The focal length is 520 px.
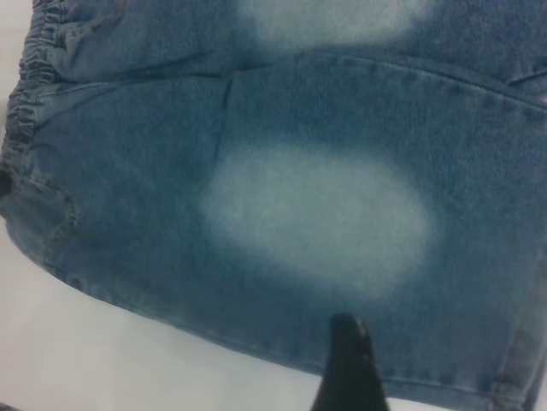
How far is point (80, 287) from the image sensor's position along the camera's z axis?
17.55 inches

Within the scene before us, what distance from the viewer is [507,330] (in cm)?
31.9

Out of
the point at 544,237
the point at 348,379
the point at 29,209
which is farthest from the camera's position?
the point at 29,209

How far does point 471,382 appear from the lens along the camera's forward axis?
319 mm

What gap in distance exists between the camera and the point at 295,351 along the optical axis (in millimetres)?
363

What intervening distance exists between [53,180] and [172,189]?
0.12 metres

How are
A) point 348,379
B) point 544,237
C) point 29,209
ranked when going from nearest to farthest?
point 348,379, point 544,237, point 29,209

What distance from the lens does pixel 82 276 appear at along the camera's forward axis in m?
0.44

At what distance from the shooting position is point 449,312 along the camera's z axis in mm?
329

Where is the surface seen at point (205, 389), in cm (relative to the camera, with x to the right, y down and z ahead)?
(-4.8, 13.6, 39.8)

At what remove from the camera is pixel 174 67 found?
1.465 ft

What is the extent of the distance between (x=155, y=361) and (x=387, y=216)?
0.22 m

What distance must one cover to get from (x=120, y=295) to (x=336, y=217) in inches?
7.53

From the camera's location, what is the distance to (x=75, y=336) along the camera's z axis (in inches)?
18.16

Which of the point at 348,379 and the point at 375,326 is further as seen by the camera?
the point at 375,326

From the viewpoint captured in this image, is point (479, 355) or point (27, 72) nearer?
point (479, 355)

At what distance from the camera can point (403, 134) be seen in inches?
13.90

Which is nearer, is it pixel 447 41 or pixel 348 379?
pixel 348 379

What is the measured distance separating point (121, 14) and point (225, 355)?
0.33 metres

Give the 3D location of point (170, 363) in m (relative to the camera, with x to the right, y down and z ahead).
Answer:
(-0.078, 0.122, 0.415)

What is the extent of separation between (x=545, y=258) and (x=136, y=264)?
0.30 metres

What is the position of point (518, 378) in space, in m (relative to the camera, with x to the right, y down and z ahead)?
(0.148, 0.100, 0.312)

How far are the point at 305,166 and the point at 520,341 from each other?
7.00 inches
